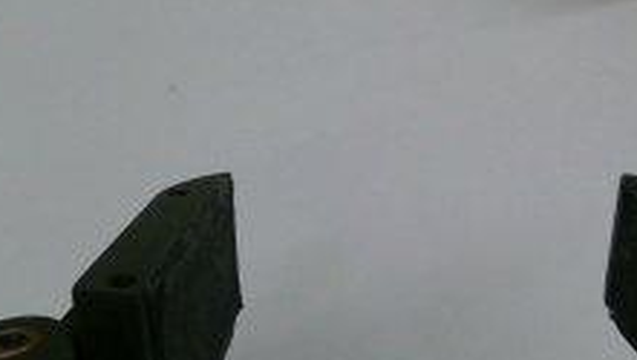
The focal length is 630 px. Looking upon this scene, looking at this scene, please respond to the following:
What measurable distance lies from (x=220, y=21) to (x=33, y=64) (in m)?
0.066

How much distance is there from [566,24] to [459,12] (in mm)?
48

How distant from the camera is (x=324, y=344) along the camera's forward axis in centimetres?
16.0

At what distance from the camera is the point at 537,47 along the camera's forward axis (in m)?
0.252

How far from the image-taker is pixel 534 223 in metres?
0.191

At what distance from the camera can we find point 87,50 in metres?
0.225

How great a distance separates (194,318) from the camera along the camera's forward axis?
8.3 centimetres

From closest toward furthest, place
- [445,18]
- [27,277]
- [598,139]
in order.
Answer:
1. [27,277]
2. [598,139]
3. [445,18]

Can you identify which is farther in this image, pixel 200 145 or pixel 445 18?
pixel 445 18

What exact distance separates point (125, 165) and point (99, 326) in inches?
4.97

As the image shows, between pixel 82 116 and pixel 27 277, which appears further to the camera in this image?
pixel 82 116

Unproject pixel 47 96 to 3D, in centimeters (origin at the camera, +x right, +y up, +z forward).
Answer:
(-8.5, 2.6, 20.9)

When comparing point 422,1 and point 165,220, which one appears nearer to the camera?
point 165,220

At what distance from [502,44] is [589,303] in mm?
119

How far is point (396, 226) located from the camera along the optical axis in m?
0.186

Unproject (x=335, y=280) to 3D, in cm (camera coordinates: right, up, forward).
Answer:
(0.5, -2.8, 17.2)

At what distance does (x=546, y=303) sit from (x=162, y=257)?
12.9cm

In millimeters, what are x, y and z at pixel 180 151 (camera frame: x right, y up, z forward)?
(-42, 9, 199)

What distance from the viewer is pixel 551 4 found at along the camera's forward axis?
0.274 m

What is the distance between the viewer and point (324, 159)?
0.661 ft

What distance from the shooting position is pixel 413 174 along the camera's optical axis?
0.200 metres

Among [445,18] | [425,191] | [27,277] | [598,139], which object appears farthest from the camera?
[445,18]

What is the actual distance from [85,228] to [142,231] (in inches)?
3.90
